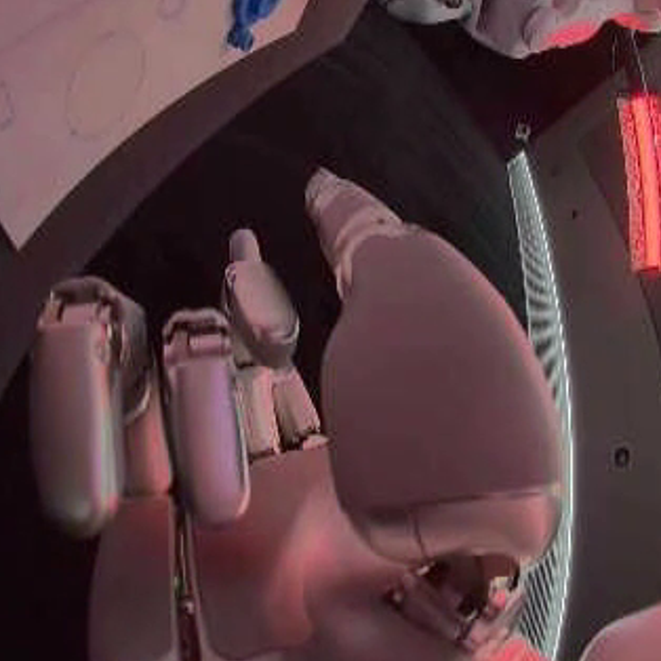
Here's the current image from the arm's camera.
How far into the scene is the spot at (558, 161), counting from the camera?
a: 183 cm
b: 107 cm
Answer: a
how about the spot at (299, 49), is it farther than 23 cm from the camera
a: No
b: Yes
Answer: b
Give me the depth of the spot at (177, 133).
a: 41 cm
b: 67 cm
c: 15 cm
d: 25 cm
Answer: d
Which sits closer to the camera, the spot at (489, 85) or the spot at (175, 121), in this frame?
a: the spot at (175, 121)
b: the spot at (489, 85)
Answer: a
